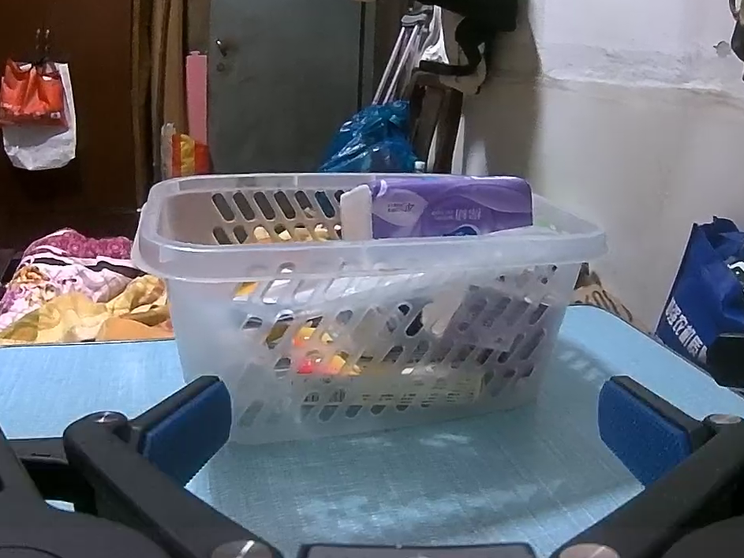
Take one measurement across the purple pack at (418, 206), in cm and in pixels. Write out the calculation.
Actual size: about 13.3 cm
Edges: (340, 209), (531, 202)
Size in pixels = sqrt((531 - 340)^2 + (209 - 202)^2) = 191 px
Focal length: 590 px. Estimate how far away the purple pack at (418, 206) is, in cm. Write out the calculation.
Depth = focal length * actual size / size in pixels = 590 * 13.3 / 191 = 41.1 cm
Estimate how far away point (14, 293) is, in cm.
97.1
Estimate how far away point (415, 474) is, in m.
0.319
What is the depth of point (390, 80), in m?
2.045
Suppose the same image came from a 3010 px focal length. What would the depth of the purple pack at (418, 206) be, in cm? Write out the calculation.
Depth = focal length * actual size / size in pixels = 3010 * 13.3 / 191 = 209.6 cm
